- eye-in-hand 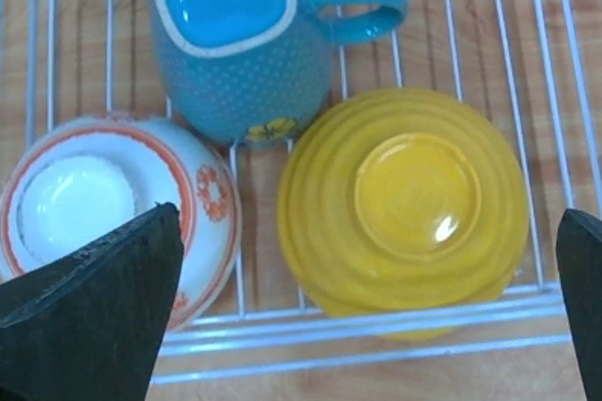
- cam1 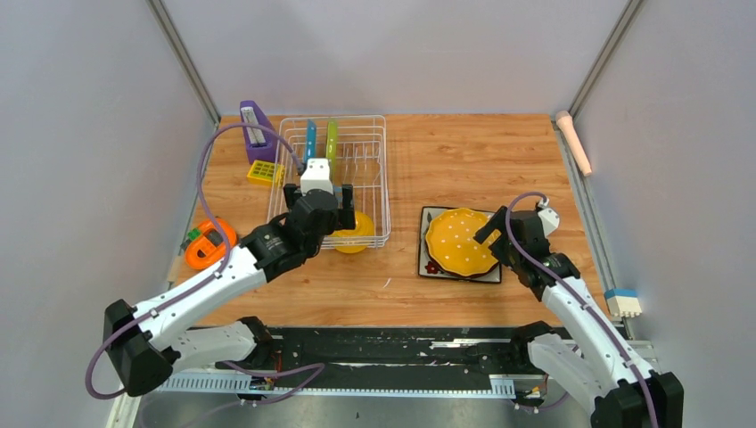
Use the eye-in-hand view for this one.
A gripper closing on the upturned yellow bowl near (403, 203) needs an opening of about 11.8 cm.
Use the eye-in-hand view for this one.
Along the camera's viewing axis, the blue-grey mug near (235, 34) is 23.6 cm out.
